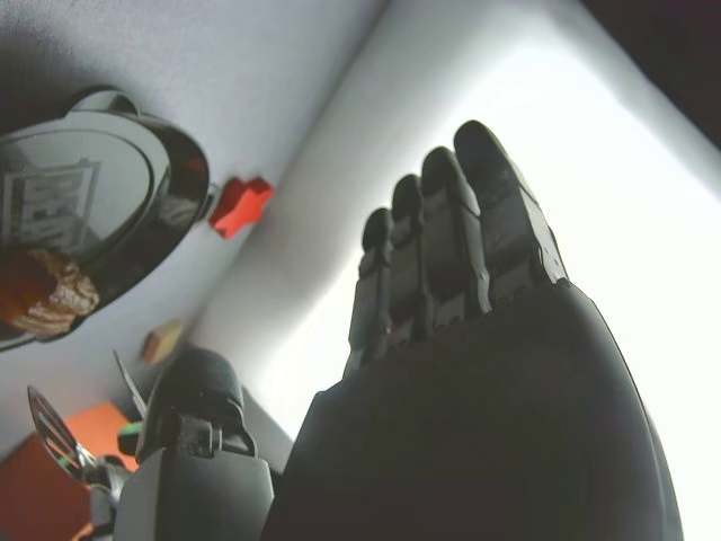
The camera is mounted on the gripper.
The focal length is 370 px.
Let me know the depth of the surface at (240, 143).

Depth: 0.250 m.

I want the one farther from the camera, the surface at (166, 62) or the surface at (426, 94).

That's the surface at (426, 94).

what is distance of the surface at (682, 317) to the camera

Looks like 0.315 m.

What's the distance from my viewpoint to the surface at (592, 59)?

Roughly 0.253 m.

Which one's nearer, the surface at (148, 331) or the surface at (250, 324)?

The closer one is the surface at (148, 331).

